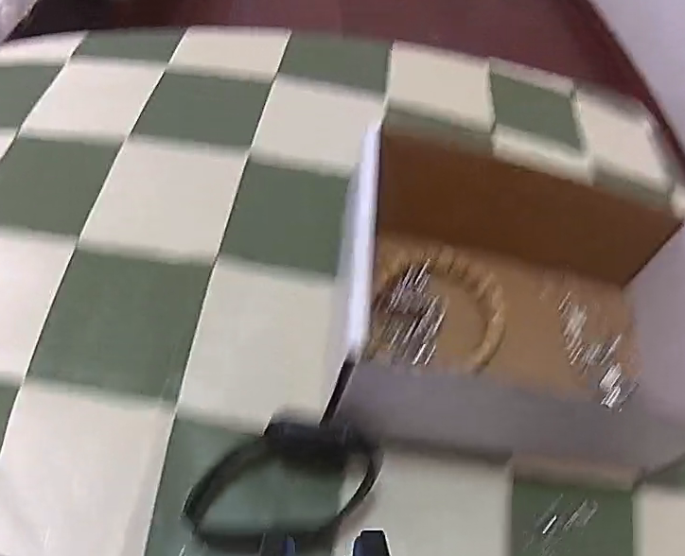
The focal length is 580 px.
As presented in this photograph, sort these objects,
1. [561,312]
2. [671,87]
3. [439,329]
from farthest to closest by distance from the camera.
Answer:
[671,87]
[561,312]
[439,329]

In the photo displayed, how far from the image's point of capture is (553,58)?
1.39 m

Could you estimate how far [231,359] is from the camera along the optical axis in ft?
0.85

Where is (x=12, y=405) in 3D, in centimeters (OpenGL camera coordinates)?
(-14.9, -5.2, -22.7)

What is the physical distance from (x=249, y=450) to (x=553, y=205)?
0.19 metres

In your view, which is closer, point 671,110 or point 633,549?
point 633,549

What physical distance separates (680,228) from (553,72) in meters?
1.22

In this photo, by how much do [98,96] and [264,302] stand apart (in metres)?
0.20

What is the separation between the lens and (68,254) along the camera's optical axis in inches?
10.91

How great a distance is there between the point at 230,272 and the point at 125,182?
8.8 cm

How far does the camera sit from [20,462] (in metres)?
0.21

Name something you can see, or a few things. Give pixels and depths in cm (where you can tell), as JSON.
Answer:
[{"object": "checkered tabletop", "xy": [89, 341], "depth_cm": 25.2}, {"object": "box", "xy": [534, 408], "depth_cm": 20.9}, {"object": "black bracelet", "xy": [282, 480]}]

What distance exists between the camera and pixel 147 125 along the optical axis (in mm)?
340

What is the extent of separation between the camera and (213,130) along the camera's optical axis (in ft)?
1.13

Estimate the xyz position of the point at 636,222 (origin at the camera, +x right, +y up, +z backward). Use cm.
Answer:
(15.8, 3.6, -28.7)

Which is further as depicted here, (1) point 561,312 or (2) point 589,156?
(2) point 589,156

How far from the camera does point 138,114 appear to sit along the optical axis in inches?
13.57

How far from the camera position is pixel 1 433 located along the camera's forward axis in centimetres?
21.9
